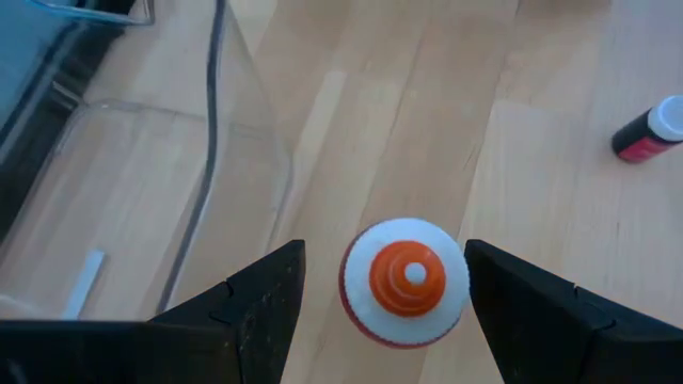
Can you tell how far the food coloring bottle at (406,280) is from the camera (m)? 0.071 metres
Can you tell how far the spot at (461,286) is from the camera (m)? 0.074 metres
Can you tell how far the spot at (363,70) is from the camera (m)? 0.205 metres
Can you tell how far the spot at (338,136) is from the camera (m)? 0.196 metres
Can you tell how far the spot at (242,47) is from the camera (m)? 0.218 metres
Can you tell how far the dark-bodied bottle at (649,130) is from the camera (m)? 0.153 metres
